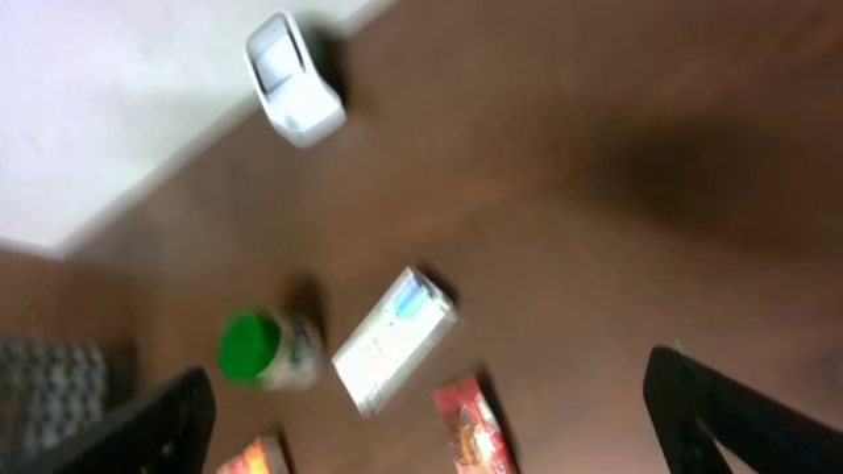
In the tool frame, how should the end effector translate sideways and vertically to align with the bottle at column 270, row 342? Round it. Move 5 inches left and 7 inches down.
